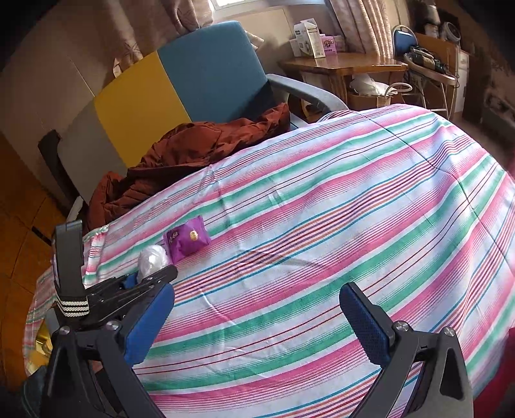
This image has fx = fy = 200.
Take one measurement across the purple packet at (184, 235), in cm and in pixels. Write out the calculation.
Physical span ≈ 4.1 cm
Endpoints: (179, 225), (193, 253)
Span in the image = √((193 - 179)² + (253 - 225)²) = 31 px
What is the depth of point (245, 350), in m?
0.164
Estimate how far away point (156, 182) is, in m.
0.437
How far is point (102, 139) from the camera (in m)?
0.645
